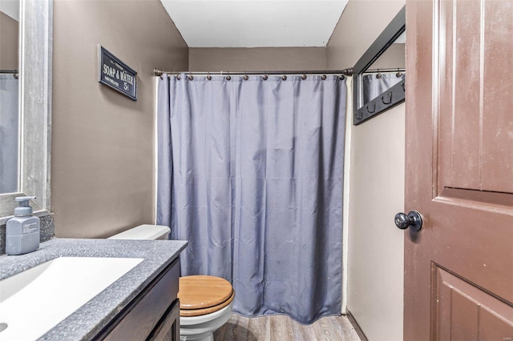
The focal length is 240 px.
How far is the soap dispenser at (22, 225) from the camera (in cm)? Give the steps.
Edge pixels: (22, 196), (22, 254)
Actual size ≈ 18.5 cm
Size in pixels = 254 - 196 = 58 px
Depth = focal length × actual size / size in pixels = 240 × 18.5 / 58 = 76.6 cm
